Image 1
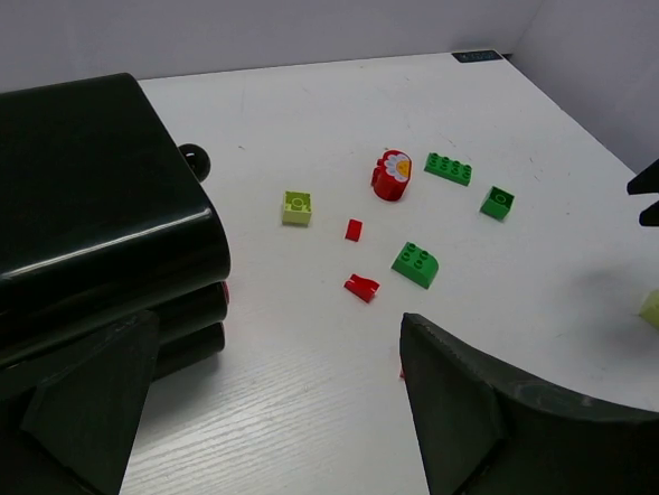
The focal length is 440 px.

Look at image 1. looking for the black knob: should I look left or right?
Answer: Left.
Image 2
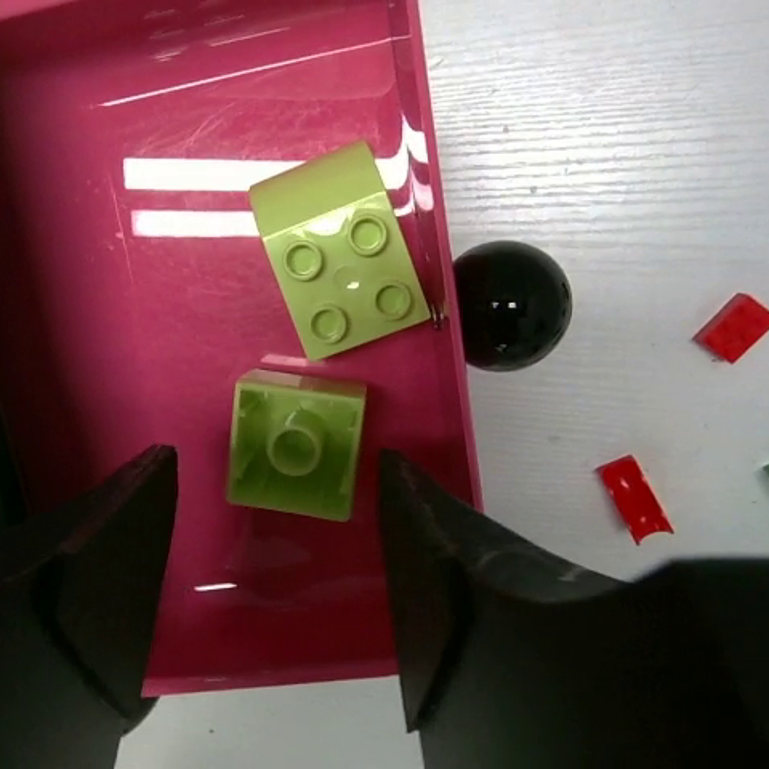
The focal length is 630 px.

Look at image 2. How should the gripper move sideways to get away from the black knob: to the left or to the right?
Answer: Left.
